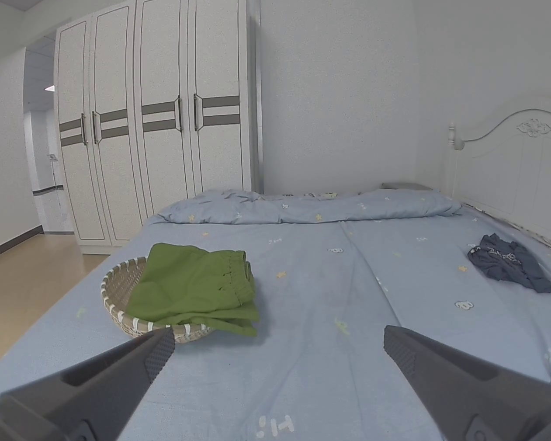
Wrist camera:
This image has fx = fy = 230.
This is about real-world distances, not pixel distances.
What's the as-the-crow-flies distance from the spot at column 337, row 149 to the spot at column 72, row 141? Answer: approximately 2.24 m
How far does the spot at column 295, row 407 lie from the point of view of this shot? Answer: approximately 0.27 m
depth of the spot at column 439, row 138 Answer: approximately 1.59 m
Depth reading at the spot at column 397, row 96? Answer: approximately 1.79 m
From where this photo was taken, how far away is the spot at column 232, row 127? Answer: approximately 1.38 m
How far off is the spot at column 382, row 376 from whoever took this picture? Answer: approximately 0.31 m
